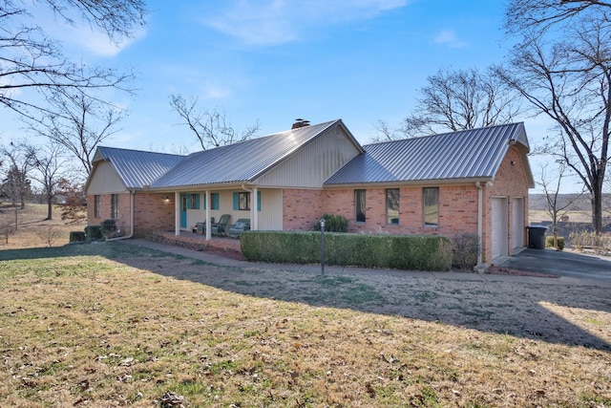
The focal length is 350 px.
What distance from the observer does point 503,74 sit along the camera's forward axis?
2280cm

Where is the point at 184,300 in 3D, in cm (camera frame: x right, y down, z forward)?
(-226, 180, 662)

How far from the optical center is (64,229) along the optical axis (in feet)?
94.1

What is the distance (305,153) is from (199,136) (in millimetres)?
24334

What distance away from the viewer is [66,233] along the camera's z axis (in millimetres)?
26188

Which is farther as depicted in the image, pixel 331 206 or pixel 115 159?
pixel 115 159

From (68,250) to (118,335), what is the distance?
38.2 ft

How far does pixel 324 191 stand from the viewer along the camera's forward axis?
15.6 metres

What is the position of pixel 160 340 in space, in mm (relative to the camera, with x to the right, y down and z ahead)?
(-1902, 1795, 4652)

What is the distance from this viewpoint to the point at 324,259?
10336 mm

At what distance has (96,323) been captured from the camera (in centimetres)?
530

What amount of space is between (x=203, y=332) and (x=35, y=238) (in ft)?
80.4

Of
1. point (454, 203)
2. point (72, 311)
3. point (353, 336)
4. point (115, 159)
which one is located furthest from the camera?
point (115, 159)

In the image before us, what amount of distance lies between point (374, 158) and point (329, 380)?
13333 mm

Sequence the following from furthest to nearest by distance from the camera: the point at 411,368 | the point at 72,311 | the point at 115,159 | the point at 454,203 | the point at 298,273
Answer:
the point at 115,159
the point at 454,203
the point at 298,273
the point at 72,311
the point at 411,368

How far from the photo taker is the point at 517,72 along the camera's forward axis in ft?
55.9

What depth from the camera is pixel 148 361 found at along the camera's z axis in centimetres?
404

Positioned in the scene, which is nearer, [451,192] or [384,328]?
[384,328]

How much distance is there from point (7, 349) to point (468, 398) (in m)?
5.29

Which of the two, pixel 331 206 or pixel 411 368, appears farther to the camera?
pixel 331 206

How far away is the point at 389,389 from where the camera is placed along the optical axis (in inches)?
137

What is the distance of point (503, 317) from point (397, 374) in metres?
2.97

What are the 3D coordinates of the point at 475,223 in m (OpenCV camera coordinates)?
(5.33, 0.60, 11.07)
